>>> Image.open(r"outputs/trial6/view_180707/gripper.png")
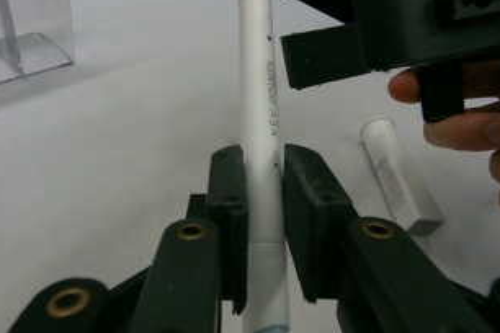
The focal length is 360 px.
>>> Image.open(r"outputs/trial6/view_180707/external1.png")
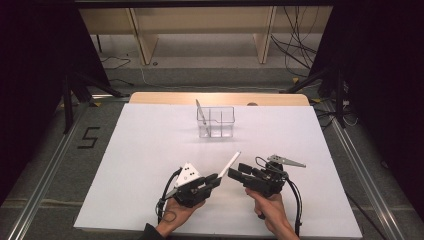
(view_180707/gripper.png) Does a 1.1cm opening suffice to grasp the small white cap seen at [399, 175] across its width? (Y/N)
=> N
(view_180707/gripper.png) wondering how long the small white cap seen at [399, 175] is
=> 9cm
